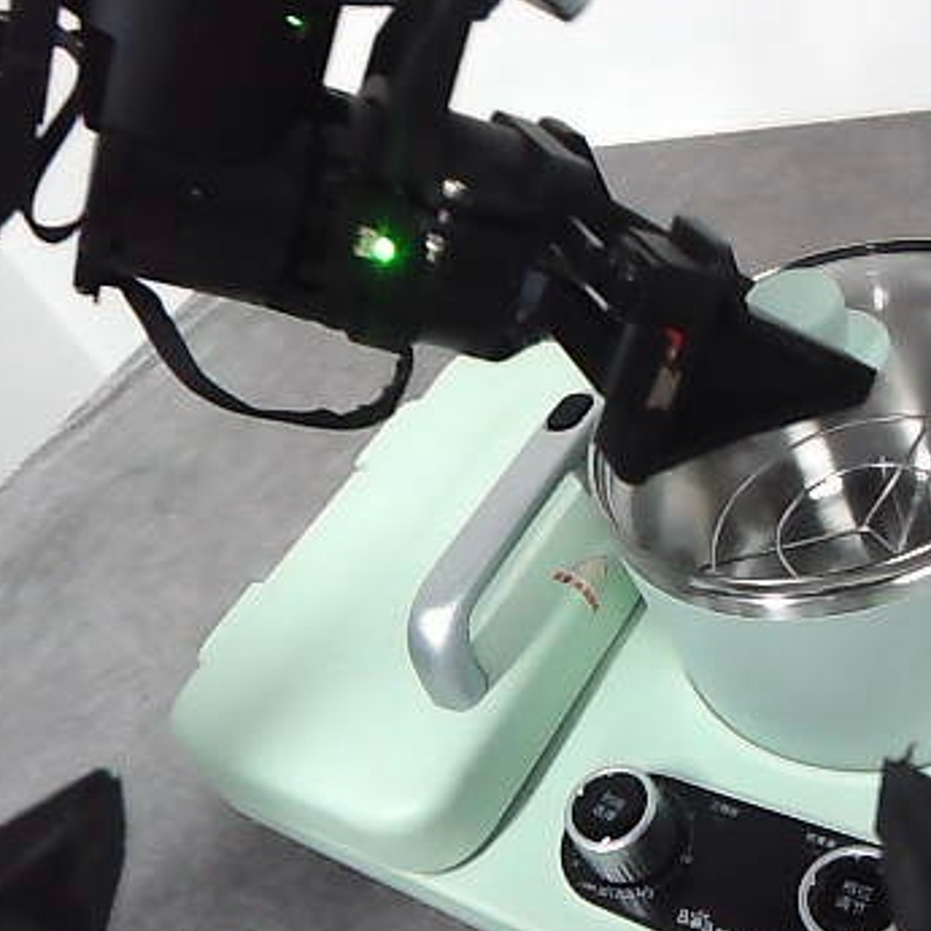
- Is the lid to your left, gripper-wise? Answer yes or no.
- no
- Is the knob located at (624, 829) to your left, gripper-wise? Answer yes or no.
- no
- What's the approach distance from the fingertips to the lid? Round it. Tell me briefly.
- Approx. 25 cm.
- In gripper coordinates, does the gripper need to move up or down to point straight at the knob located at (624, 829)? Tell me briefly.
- You'd move down.
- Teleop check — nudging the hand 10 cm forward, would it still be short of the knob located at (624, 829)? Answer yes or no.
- yes
